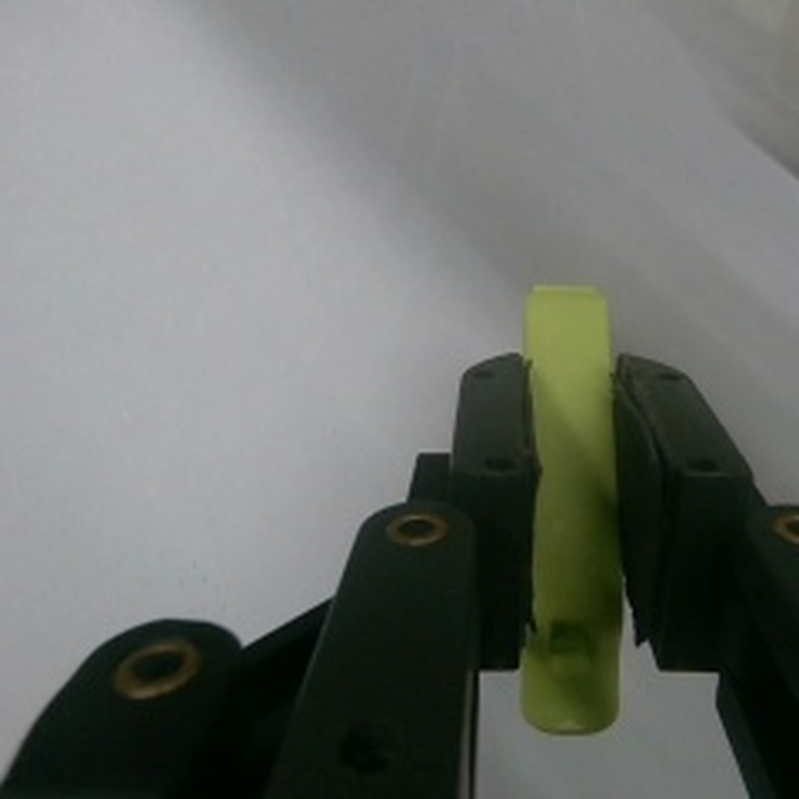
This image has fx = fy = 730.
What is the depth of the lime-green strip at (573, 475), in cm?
9.7
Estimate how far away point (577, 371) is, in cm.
9.8
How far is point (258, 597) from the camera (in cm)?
13.4
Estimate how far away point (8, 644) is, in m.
0.131
